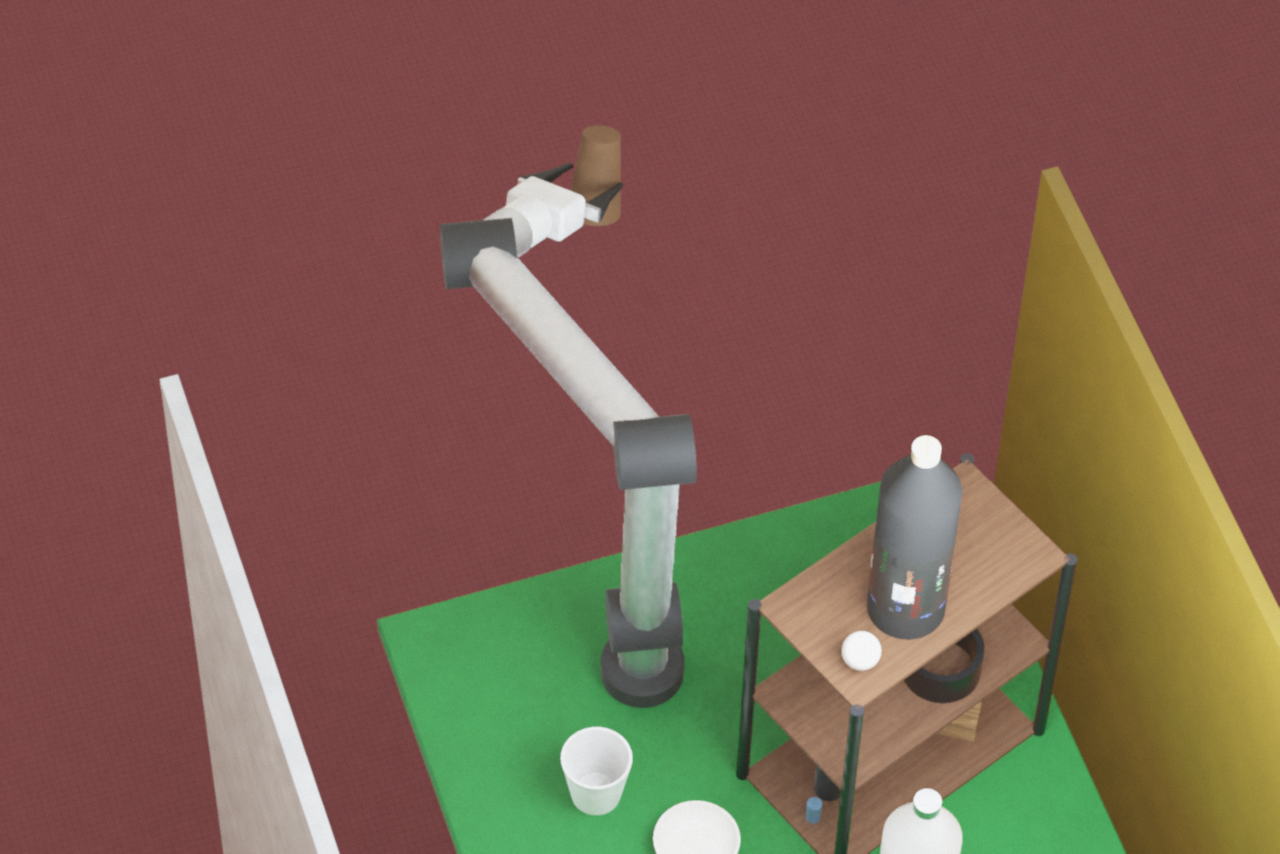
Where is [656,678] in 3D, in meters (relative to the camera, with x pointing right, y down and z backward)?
(0.020, 0.301, -4.980)

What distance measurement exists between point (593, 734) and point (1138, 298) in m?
1.914

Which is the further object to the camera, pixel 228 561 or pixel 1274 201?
pixel 1274 201

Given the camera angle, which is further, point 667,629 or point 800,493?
point 800,493

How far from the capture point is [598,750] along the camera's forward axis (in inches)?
193.26

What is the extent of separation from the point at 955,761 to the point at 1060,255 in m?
0.626

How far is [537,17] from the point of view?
22.387 ft

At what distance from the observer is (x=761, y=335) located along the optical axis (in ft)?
21.203

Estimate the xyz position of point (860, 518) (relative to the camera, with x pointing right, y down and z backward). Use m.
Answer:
(0.273, 0.113, -5.158)

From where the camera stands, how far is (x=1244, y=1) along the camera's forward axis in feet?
22.535

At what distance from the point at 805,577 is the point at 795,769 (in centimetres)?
37.3

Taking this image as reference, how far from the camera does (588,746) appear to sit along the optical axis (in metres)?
4.901

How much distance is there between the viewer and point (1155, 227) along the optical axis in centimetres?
659.7

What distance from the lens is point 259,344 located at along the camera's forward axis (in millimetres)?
6437

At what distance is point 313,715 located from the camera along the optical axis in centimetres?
605.9

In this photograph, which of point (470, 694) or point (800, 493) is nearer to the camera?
point (470, 694)

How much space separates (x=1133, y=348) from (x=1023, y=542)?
9.94 inches
